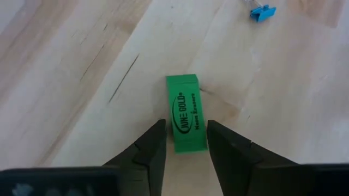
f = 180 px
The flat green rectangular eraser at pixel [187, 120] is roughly 1.9 centimetres across.
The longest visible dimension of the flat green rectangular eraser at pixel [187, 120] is 4.6 centimetres.
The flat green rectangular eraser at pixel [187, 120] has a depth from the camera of 10.3 centimetres.
